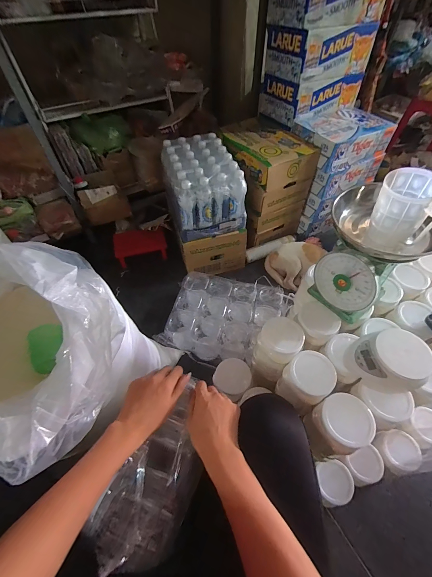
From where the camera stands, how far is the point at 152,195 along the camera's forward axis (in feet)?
4.810

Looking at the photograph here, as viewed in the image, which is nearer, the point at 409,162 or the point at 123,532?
the point at 123,532

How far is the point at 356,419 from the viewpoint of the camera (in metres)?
0.476

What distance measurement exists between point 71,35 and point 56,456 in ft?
5.819

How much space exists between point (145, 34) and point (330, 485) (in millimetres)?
1979

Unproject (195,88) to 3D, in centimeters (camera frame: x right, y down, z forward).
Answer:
(-11.2, -107.2, 141.4)

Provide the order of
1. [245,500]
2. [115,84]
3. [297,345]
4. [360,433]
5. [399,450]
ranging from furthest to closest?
[115,84] → [399,450] → [297,345] → [360,433] → [245,500]

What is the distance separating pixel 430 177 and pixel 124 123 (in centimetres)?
140.6

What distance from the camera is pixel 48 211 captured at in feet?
3.745

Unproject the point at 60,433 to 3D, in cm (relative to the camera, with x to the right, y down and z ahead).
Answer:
(-21.5, 20.1, 36.4)

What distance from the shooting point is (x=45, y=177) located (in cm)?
110.6

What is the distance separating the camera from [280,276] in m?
1.194

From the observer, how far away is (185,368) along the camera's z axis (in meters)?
0.986

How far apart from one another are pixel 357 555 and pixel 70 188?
1.624 m

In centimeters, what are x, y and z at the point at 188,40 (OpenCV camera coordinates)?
(-16.3, -146.9, 155.7)

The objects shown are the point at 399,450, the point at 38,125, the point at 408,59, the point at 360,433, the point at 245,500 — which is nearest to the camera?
the point at 245,500

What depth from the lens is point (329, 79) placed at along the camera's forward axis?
43.23 inches

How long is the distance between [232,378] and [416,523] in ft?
2.071

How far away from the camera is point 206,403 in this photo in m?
0.449

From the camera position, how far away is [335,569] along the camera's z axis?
63.0 cm

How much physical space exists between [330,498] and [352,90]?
1532mm

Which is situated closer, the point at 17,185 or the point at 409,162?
the point at 17,185

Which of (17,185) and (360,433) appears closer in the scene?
(360,433)
